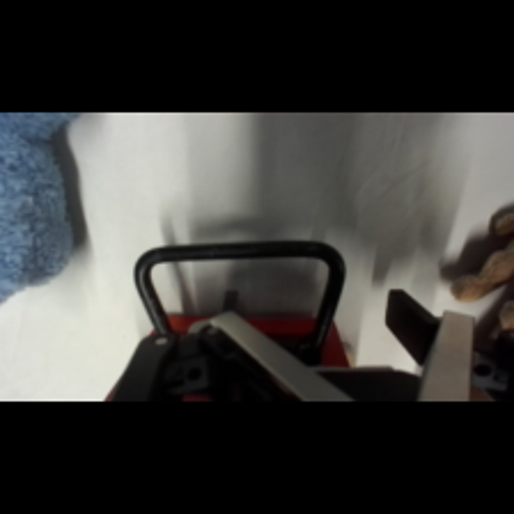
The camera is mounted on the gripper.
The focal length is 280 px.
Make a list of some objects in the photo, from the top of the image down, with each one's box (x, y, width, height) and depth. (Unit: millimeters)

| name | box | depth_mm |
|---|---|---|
| blue fluffy towel | [0, 112, 78, 191] | 134 |
| brown wooden toy | [452, 213, 62, 117] | 152 |

